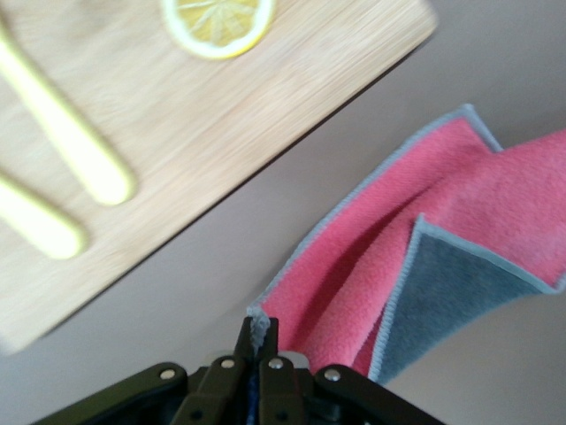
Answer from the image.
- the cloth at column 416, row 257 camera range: 0.198 m.
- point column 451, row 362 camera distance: 0.228 m.
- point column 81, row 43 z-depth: 0.188 m.
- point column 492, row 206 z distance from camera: 0.193 m.
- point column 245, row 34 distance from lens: 0.183 m.
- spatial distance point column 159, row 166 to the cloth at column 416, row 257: 0.158 m.
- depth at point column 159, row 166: 0.199 m.
